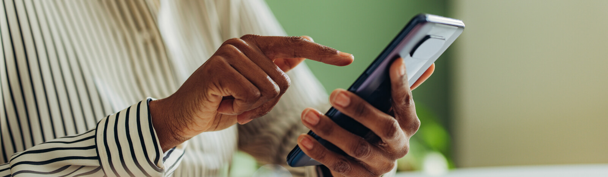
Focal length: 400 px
(1) I'm trying to figure out if pixel (46, 128) or pixel (377, 75) is closer to the camera. Which? Tell me briefly.
Solution: It's pixel (377, 75).
(2) Depth order question: does pixel (141, 144) come after pixel (48, 110) going away from the camera?
Solution: no
(3) Q: distance between pixel (46, 128) and the smartphone near (377, 76)? Tell me briefly.
Solution: roughly 353 mm
(4) How far is it from pixel (377, 75) over to pixel (48, 110)? Tell me briefly.
Solution: approx 353 mm
